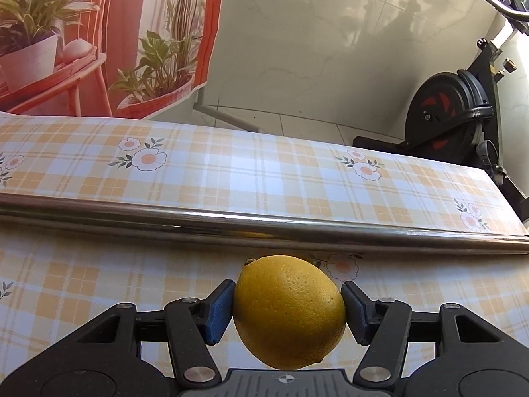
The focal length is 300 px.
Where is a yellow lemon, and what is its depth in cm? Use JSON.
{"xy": [289, 311], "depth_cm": 11.3}
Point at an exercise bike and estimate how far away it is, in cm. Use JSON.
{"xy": [452, 105], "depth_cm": 100.7}
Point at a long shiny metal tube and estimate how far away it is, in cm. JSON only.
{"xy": [252, 225], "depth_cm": 23.6}
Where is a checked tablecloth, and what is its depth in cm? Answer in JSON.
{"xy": [93, 285], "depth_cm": 19.0}
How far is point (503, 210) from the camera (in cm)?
42.6
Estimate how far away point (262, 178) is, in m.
0.320
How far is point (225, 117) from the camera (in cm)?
120.3
